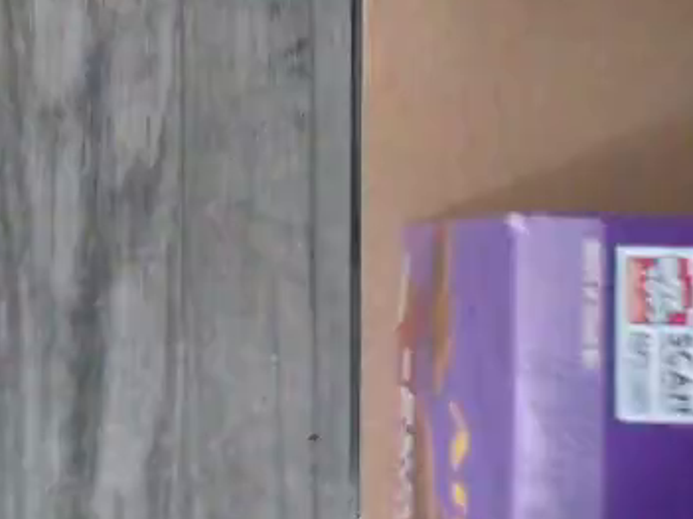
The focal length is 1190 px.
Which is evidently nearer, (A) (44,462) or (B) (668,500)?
(B) (668,500)

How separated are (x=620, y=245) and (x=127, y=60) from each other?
30.0 centimetres

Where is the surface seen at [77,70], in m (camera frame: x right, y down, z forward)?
(-0.096, -0.068, 0.433)

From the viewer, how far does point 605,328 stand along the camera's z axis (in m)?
0.167

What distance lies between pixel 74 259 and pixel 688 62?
224 mm

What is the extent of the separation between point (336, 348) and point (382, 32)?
126 millimetres

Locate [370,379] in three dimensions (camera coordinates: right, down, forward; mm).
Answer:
(7, 38, 371)

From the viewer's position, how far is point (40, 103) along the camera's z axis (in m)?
0.433

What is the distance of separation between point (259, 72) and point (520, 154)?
114mm

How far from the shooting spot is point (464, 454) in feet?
0.712

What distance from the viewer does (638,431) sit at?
166 millimetres

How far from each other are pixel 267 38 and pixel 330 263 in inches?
3.37

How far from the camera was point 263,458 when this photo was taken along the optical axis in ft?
1.441

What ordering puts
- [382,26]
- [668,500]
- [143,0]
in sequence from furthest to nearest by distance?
1. [143,0]
2. [382,26]
3. [668,500]

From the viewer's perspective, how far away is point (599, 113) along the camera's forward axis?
0.370 meters

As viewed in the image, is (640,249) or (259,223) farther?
(259,223)

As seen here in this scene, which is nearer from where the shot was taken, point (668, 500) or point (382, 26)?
point (668, 500)

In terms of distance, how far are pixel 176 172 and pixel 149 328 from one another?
0.188 feet

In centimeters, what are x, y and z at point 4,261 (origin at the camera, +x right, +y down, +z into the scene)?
(-12.1, 0.1, 43.3)

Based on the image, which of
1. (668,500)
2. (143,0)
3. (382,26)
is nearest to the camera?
(668,500)

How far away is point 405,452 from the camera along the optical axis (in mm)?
308

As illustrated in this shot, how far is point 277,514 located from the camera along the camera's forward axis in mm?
440

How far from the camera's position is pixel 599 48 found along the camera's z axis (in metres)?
0.369
